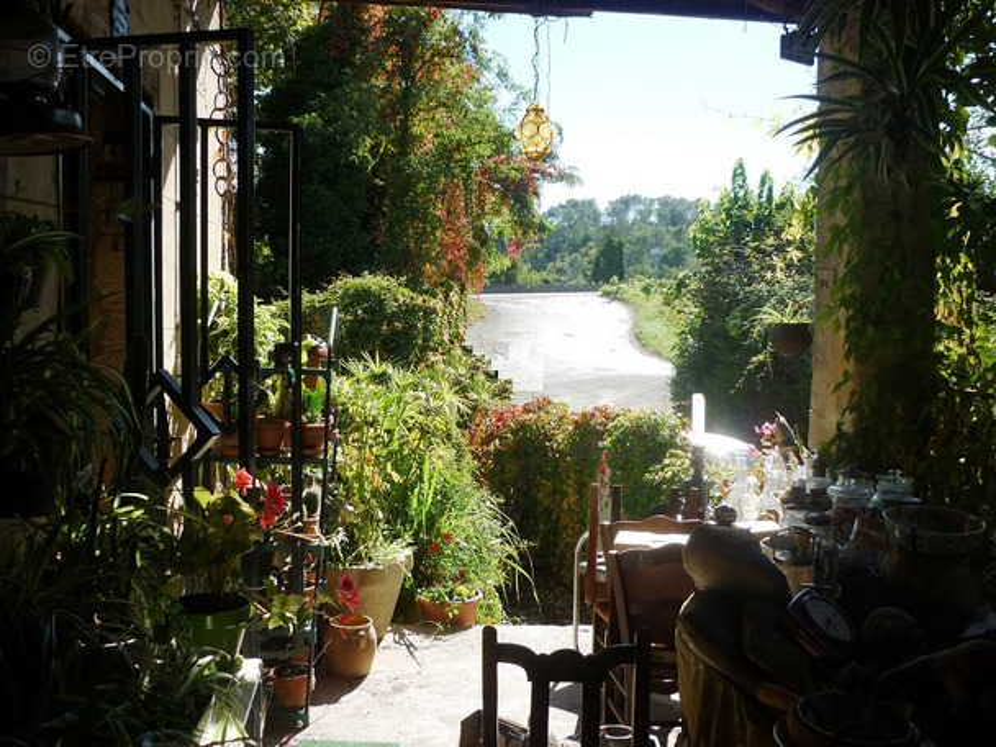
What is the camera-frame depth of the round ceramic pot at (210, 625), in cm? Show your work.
Edges: (180, 611), (250, 611)
Physical size across the view ≈ 15.7 cm
Apparent size = 250 - 180 = 70 px
Focal length ≈ 940 px
Depth = focal length * physical size / apparent size = 940 * 15.7 / 70 = 210.8 cm
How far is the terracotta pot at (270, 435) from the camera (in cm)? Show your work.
Edges: (274, 418), (274, 457)
Physical size across the view ≈ 15.4 cm
Apparent size = 457 - 418 = 39 px
Depth = focal length * physical size / apparent size = 940 * 15.4 / 39 = 371.2 cm
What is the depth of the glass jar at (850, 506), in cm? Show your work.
Edges: (866, 473), (831, 538)
Physical size across the view ≈ 24.4 cm
Apparent size = sqrt((866 - 831)^2 + (538 - 473)^2) = 74 px
Depth = focal length * physical size / apparent size = 940 * 24.4 / 74 = 309.9 cm
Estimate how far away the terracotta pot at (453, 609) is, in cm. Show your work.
Edges: (416, 599), (481, 599)
Physical size across the view ≈ 34.5 cm
Apparent size = 481 - 416 = 65 px
Depth = focal length * physical size / apparent size = 940 * 34.5 / 65 = 498.9 cm
